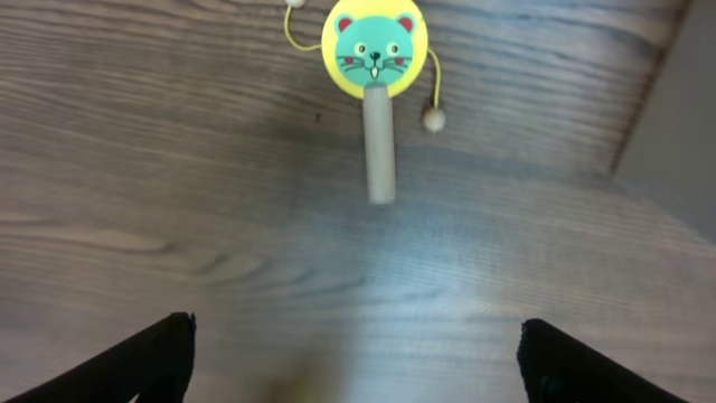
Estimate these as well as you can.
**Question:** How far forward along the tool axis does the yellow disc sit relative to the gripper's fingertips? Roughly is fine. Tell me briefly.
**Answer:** 0.11 metres.

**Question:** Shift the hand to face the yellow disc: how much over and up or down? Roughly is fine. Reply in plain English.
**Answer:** 0.01 metres to the right and 0.07 metres up to line up with the yellow disc.

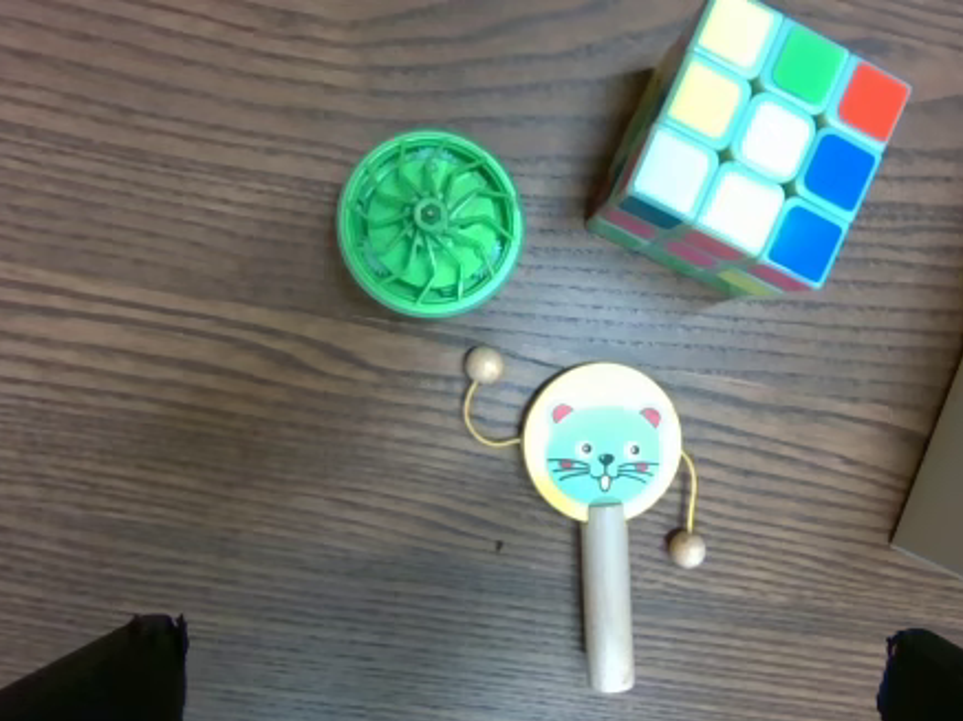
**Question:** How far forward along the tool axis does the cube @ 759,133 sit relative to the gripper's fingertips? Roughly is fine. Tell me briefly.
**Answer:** 0.11 metres.

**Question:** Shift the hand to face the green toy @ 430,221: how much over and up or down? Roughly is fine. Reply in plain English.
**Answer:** 0.03 metres to the left and 0.03 metres up to line up with the green toy @ 430,221.

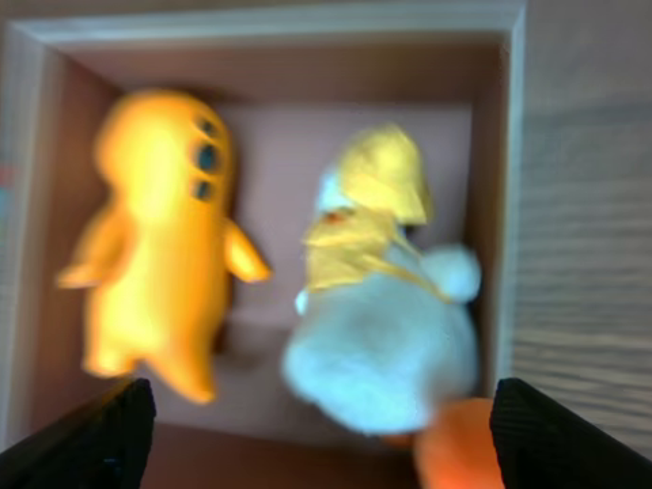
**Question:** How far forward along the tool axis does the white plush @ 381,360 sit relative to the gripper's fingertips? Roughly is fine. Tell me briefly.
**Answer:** 0.06 metres.

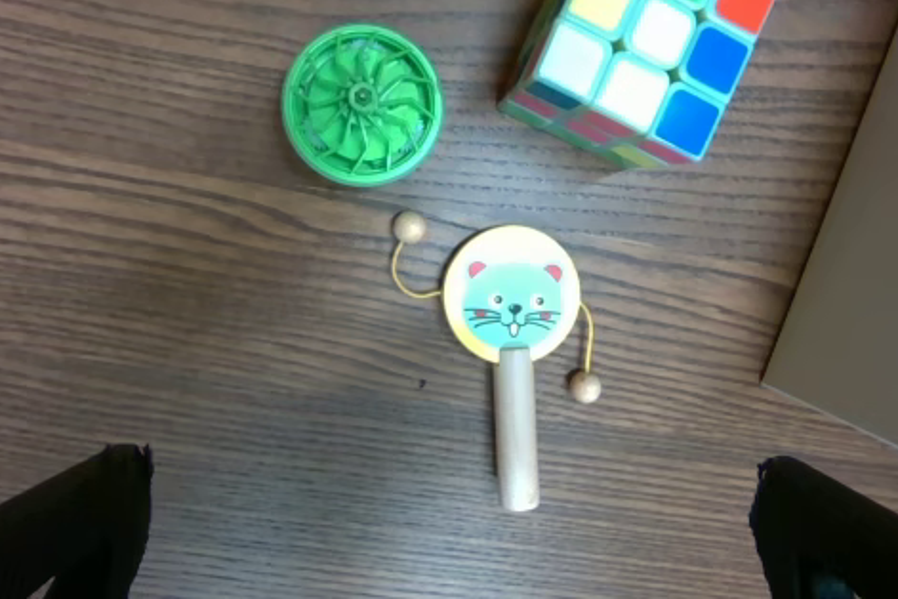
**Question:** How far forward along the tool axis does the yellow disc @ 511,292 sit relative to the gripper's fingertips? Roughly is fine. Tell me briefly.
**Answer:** 0.12 metres.

